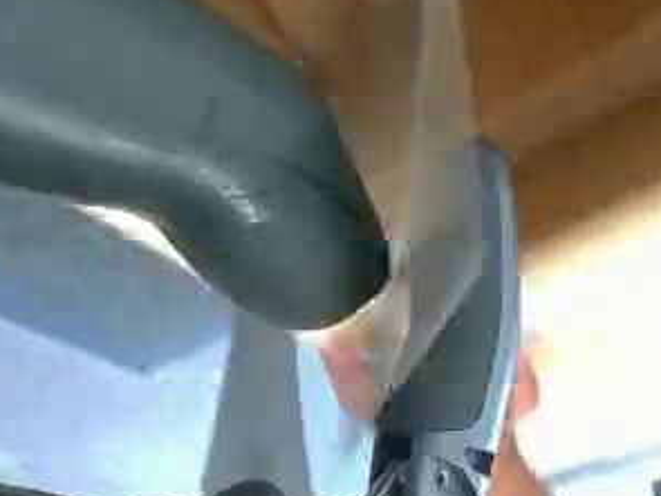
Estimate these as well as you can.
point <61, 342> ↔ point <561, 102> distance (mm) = 1996
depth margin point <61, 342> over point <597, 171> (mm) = 1863
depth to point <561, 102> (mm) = 227
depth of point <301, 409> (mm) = 1577
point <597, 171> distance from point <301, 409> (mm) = 1367
